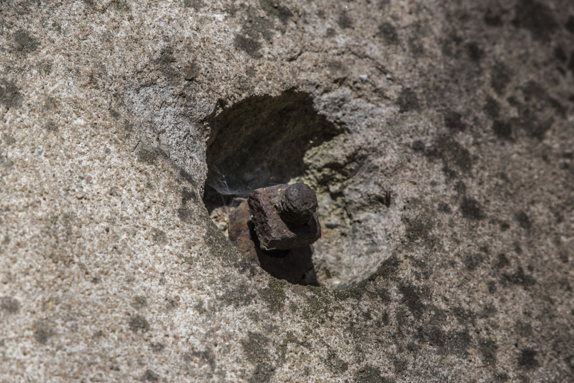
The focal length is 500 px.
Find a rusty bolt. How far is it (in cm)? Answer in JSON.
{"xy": [298, 203], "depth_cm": 18.7}
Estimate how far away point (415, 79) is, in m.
0.231
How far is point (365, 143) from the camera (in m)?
0.223
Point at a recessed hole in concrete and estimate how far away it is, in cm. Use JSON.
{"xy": [261, 164], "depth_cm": 22.9}
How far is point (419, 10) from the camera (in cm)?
23.9
